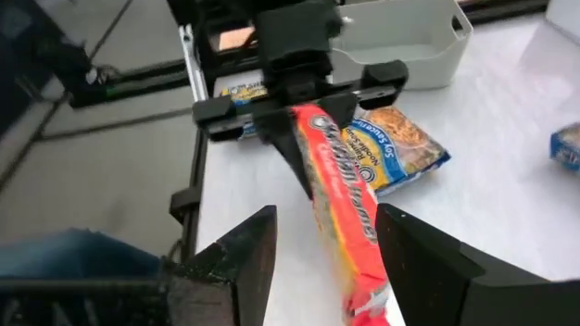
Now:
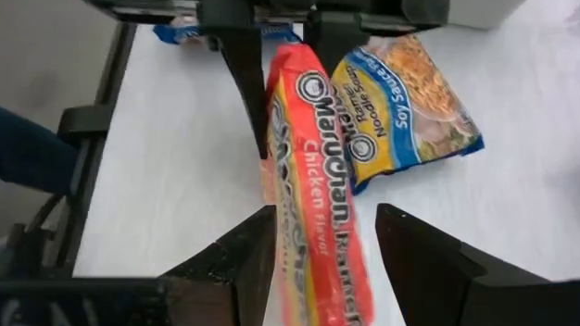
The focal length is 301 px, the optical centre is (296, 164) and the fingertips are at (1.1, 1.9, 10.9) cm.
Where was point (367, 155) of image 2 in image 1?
[370, 178]
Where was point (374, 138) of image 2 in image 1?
[372, 167]
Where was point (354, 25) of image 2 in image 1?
[348, 96]
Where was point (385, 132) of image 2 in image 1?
[379, 162]
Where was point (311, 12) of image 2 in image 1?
[319, 97]
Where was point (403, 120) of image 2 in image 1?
[390, 152]
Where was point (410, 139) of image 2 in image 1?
[397, 163]
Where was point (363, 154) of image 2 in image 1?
[367, 177]
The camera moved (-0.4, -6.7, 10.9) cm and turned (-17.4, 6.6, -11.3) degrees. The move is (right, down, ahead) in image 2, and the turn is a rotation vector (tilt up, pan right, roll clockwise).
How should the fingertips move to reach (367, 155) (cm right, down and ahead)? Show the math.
Match in image 1: (370, 178)
Lens distortion: small
Corrected for the turn = (370, 178) rotated by (17.4, -6.6, 11.3) degrees = (340, 97)
Shift in y = 97 - 155 = -58 px
Pixels from centre = 97 - 164 = -67 px
Depth = (focal length · move down - pixels from centre · move ahead) / shift = (301 · (-6.7) - (-67) · 10.9) / (-58) = (-2016.7 - (-730.3)) / (-58) = -1286.4 / (-58) = 22.2 cm
Right of the camera = (x - centre x) · depth / focal length = (367 - 296) · 22.2 / 301 = 5.2 cm
Down from the camera = (y - centre y) · depth / focal length = (155 - 164) · 22.2 / 301 = -0.7 cm
Offset = (right, down, depth) - fingertips = (5.2, -0.7, 22.2) - (1.1, 1.9, 10.9) = (4.1, -2.6, 11.3) cm
Between the fingers? no
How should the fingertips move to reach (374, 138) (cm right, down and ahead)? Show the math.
Match in image 1: (372, 167)
Lens distortion: small
Corrected for the turn = (372, 167) rotated by (17.4, -6.6, 11.3) degrees = (345, 86)
Shift in y = 86 - 138 = -52 px
Pixels from centre = 86 - 164 = -78 px
Depth = (focal length · move down - pixels from centre · move ahead) / shift = (301 · (-6.7) - (-78) · 10.9) / (-52) = (-2016.7 - (-850.2)) / (-52) = -1166.5 / (-52) = 22.4 cm
Right of the camera = (x - centre x) · depth / focal length = (374 - 296) · 22.4 / 301 = 5.8 cm
Down from the camera = (y - centre y) · depth / focal length = (138 - 164) · 22.4 / 301 = -1.9 cm
Offset = (right, down, depth) - fingertips = (5.8, -1.9, 22.4) - (1.1, 1.9, 10.9) = (4.7, -3.8, 11.5) cm
Between the fingers? no
